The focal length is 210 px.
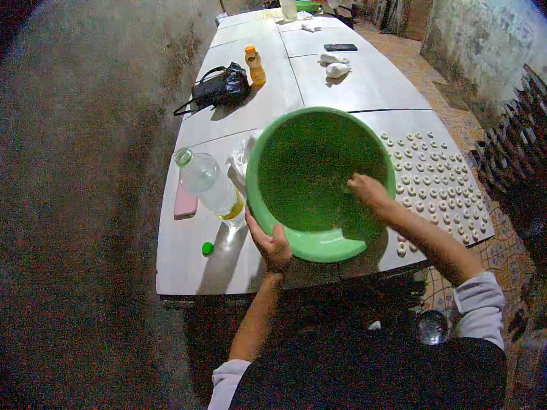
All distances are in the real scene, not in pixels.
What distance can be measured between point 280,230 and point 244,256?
0.177 meters

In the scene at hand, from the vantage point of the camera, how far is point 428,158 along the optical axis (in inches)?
18.63

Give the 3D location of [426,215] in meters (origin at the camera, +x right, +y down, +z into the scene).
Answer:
(0.374, 0.024, 0.417)

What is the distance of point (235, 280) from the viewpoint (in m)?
0.468

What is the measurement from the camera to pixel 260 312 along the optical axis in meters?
0.341

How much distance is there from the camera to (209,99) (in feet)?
2.505

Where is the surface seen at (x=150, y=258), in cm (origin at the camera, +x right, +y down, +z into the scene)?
(-36.2, 15.1, 52.4)

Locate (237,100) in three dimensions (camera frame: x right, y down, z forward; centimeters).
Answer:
(-14.3, -40.0, 72.8)

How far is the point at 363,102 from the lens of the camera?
0.624 m

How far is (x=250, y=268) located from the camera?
472mm

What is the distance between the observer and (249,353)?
1.093 ft

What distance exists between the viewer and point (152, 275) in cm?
50.6

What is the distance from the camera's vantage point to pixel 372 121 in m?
0.575
